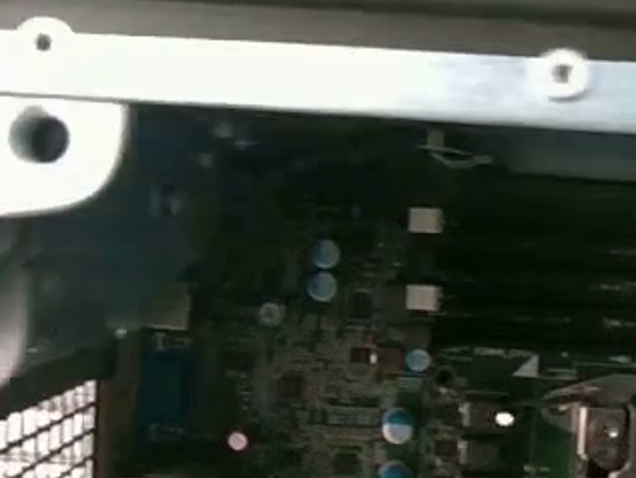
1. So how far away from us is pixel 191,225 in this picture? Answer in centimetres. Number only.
16.6
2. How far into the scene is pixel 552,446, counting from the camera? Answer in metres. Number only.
0.219
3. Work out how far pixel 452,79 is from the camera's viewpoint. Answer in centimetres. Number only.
7.5
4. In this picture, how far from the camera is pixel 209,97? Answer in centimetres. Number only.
7.8
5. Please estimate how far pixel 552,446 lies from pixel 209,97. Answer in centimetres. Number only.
17.6
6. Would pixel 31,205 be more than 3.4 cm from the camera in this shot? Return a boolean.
true
